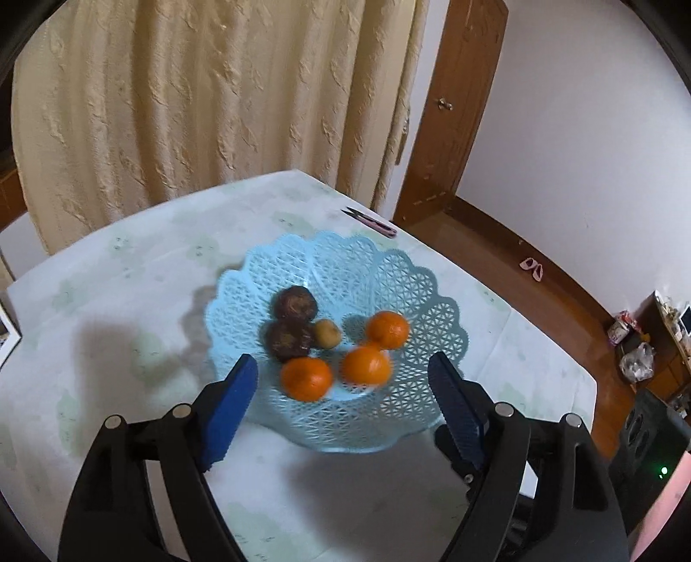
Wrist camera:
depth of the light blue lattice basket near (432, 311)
25.1 centimetres, roughly.
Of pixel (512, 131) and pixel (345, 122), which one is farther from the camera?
pixel (512, 131)
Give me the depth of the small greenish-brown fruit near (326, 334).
Somewhere near 22.8 centimetres.
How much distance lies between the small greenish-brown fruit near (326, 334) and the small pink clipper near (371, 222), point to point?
It's about 24.8 centimetres.
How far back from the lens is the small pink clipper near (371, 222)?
Roughly 42.1 centimetres from the viewpoint.
